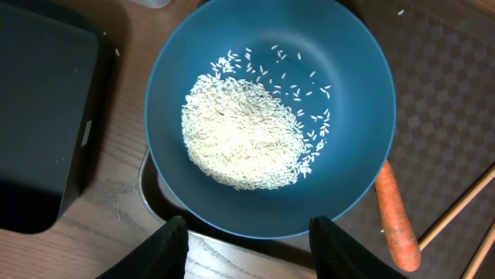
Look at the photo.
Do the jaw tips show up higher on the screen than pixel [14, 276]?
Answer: yes
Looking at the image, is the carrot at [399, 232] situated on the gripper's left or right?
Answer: right
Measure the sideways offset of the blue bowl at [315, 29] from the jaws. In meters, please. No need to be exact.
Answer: right by 0.06 meters
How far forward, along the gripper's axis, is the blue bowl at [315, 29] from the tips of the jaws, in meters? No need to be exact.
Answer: roughly 0.16 meters
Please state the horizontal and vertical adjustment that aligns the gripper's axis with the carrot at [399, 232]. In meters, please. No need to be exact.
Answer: right by 0.15 meters / down by 0.12 meters
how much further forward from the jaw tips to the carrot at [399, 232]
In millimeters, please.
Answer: roughly 114 millimeters
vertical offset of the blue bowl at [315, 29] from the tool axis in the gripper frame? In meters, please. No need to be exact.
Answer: up by 0.06 meters
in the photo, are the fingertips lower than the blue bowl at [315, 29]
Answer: yes
